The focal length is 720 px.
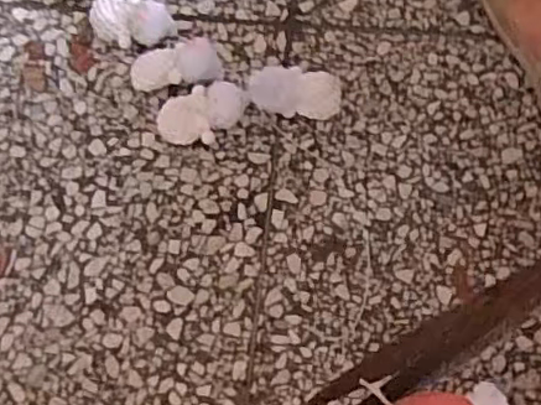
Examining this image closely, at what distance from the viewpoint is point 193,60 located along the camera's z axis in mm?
701

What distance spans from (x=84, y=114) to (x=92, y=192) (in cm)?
8.2

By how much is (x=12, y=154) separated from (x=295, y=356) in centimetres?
33.3

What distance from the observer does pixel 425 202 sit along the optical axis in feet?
2.170

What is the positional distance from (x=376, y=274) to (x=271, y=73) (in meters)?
0.209

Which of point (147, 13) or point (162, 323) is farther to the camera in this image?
point (147, 13)

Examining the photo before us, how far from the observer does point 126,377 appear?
2.075 feet

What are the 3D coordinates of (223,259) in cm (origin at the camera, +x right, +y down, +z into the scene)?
(-4.2, 5.2, 65.9)

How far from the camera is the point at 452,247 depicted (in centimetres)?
64.5

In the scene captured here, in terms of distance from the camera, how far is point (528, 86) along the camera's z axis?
69.4 centimetres

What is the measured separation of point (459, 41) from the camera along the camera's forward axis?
2.344 ft

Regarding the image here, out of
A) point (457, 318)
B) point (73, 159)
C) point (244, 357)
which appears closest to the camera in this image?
point (457, 318)

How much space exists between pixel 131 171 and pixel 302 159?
0.162 meters

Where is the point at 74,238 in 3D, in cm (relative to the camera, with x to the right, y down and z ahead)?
(-17.9, 3.3, 67.8)

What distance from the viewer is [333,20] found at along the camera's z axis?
733 millimetres

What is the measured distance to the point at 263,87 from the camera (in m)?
0.675

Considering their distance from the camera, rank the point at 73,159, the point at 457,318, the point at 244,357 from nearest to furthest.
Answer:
the point at 457,318, the point at 244,357, the point at 73,159

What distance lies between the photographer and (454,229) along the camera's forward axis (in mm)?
650

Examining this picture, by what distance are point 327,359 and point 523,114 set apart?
29.9 cm

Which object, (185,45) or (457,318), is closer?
(457,318)

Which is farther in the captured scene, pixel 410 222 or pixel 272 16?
pixel 272 16

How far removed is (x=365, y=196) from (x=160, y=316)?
215 millimetres

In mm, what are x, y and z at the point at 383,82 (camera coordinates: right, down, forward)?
(110, -117, 705)
